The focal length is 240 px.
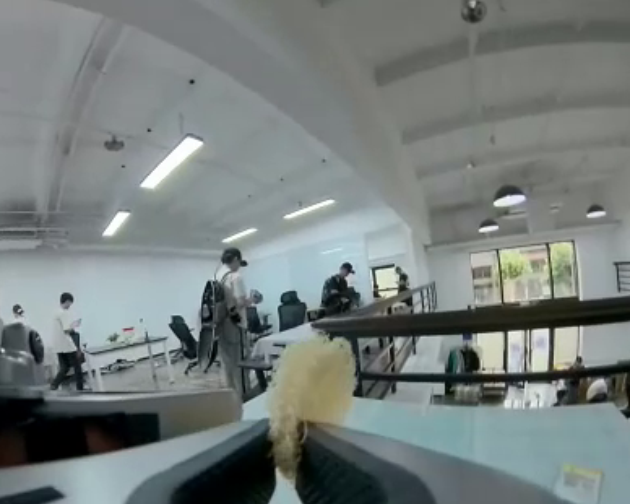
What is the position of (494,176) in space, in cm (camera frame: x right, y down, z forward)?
(381.1, -173.6, 475.3)

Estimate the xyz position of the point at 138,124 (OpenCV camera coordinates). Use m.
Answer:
(-2.104, -1.689, 2.538)

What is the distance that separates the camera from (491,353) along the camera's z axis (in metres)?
5.190

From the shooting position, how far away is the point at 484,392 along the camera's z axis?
4154mm

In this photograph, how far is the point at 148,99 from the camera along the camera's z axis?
2.271 m

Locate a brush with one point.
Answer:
(307, 378)

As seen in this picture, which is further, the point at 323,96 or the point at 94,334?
the point at 94,334

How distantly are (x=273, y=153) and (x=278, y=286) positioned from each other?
9.714 ft

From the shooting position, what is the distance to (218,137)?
329.8cm

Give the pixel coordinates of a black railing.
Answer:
[598, 314]

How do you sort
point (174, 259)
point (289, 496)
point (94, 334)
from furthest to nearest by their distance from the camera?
1. point (174, 259)
2. point (94, 334)
3. point (289, 496)

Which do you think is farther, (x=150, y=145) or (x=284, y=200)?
(x=284, y=200)

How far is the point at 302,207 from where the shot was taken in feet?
15.741

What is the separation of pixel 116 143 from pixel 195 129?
134.2 centimetres

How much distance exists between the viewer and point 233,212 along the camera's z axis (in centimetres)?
563.3

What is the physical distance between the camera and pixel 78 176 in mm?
2800

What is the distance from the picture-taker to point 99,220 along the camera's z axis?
4008 mm

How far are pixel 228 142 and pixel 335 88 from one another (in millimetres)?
2465

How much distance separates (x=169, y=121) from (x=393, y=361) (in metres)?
3.697
